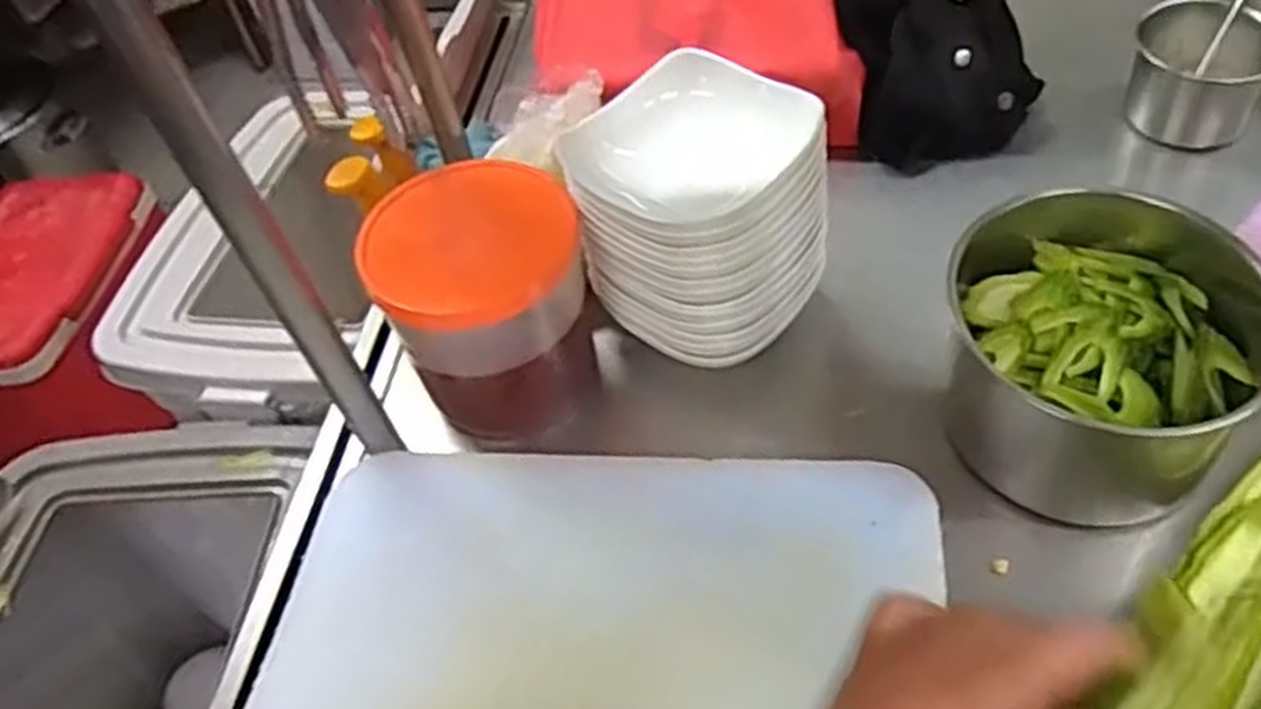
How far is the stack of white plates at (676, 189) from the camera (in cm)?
66.8
